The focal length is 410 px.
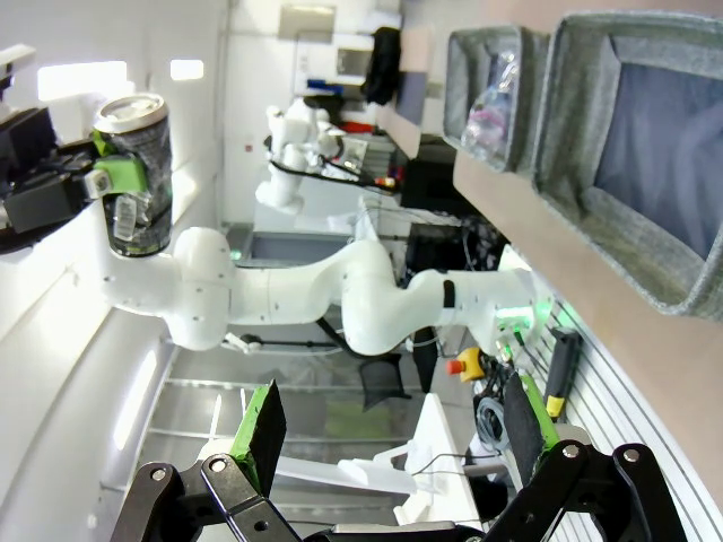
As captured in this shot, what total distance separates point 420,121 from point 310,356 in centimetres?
268.3

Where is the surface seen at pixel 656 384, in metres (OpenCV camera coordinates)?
(0.290, 0.103, 0.325)

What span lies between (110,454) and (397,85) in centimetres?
304.0

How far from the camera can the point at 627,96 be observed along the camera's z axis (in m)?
0.35

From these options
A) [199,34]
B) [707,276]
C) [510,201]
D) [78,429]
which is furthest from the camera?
[199,34]

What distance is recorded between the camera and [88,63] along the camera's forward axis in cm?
195.4

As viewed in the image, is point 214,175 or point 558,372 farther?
point 214,175

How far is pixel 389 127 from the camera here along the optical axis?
90.45 inches

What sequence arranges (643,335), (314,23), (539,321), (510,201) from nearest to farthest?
(643,335)
(510,201)
(539,321)
(314,23)

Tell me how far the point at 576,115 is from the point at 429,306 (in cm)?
44.7

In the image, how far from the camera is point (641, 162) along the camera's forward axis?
1.142 feet

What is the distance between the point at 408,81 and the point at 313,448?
272.5 centimetres

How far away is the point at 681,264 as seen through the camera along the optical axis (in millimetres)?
295

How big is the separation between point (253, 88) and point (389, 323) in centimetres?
540.8

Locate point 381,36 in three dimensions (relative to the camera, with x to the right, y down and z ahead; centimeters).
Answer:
(11.4, -134.3, 203.2)

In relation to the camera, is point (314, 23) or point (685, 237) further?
point (314, 23)

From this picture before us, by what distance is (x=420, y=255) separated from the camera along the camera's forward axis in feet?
9.61

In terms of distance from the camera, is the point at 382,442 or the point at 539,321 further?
the point at 382,442

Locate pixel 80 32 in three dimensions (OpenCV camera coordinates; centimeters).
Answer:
(-176.4, -155.9, 184.2)

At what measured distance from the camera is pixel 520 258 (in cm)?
87.4

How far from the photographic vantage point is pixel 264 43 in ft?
16.32

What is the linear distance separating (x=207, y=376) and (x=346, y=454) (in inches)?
55.81

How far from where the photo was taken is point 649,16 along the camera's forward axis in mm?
228
